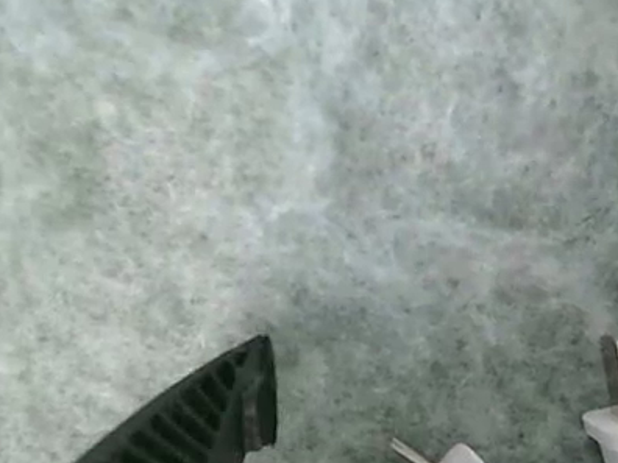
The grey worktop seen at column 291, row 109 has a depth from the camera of 0.12m.
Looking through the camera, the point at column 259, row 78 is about 0.12m away.
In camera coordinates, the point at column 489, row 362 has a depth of 0.13m.
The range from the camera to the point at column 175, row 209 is 0.12m.
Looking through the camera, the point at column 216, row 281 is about 0.12m away.
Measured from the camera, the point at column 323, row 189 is 0.13m away.
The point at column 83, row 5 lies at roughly 0.12m from the camera.
